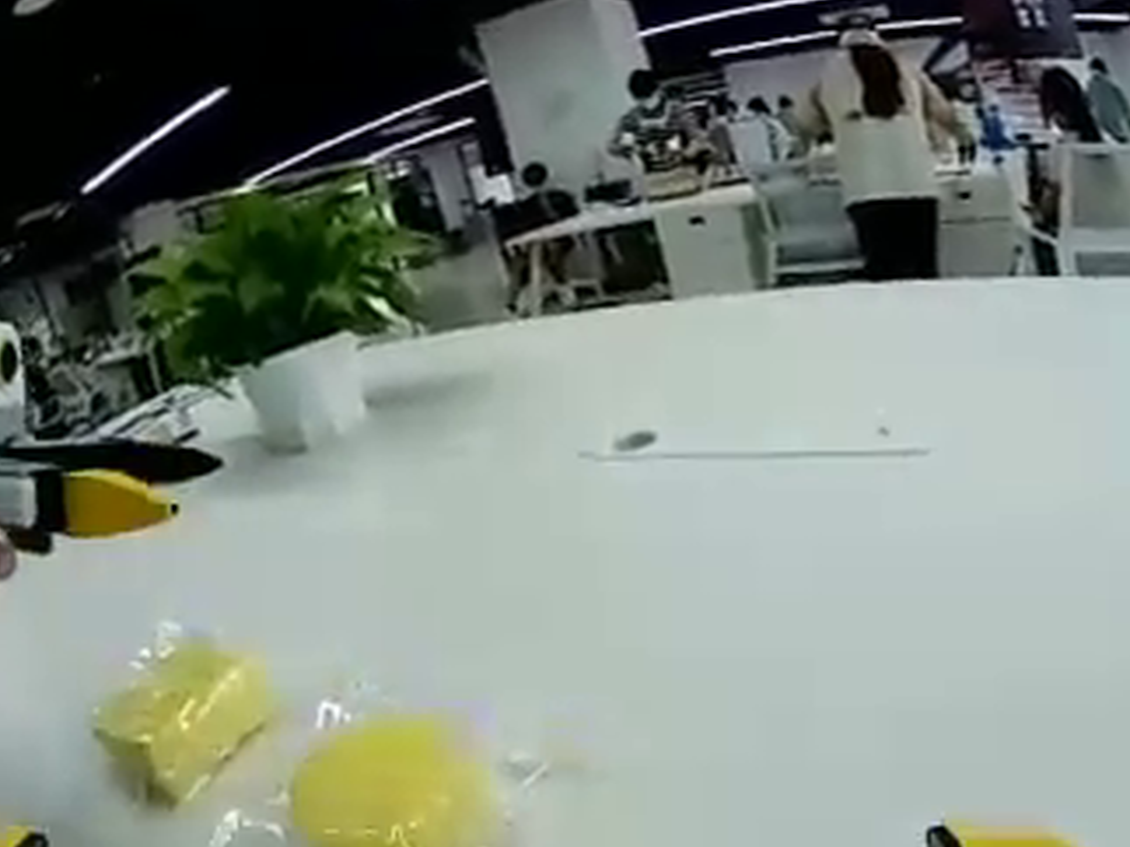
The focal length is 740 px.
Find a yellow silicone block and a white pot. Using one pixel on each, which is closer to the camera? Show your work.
Yellow silicone block: pixel (393, 803), depth ~ 26.7 cm
White pot: pixel (309, 393), depth ~ 86.2 cm
Compare the depths: 26.7 < 86.2
Closer: yellow silicone block
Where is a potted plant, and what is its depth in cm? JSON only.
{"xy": [267, 302], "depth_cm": 79.9}
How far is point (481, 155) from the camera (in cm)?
561.4
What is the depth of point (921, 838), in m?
0.218
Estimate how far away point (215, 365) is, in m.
0.856
